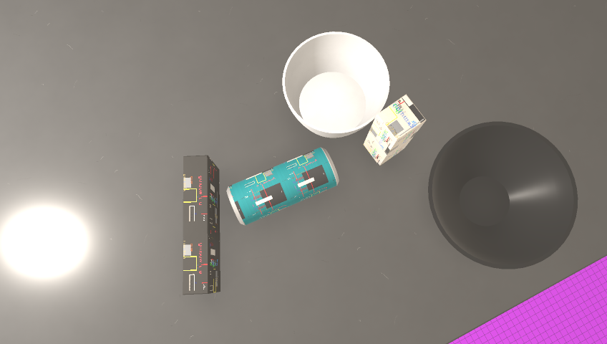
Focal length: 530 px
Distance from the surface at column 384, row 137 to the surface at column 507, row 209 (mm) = 210
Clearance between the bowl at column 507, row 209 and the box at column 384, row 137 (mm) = 35
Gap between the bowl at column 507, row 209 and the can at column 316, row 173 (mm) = 109
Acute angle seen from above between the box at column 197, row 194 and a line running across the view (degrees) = 88
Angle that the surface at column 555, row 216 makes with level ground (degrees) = 54
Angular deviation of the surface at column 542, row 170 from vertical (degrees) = 38
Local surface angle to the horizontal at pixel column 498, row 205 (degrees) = 0
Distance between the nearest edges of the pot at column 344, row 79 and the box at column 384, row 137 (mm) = 5
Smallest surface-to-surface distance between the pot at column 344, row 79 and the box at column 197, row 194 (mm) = 111
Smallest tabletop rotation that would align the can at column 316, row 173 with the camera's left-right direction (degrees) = 24
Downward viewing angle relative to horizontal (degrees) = 79
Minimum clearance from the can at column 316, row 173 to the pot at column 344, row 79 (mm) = 14
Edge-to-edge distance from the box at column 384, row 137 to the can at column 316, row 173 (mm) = 53
